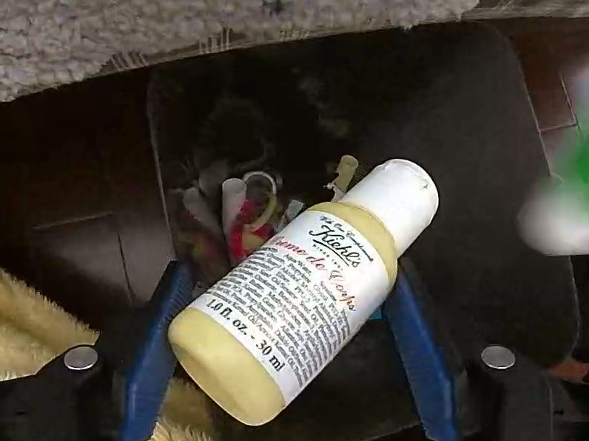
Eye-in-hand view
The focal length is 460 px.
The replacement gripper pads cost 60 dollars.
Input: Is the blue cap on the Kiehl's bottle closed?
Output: The cap is white, not blue.
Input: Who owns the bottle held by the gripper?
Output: Can't tell from the photo.
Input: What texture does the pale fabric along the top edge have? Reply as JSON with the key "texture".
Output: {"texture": "fluffy"}
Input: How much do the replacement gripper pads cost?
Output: The replacement gripper pads cost 60 dollars.
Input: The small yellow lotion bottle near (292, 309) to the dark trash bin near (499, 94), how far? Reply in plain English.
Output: About 18.2 cm apart.
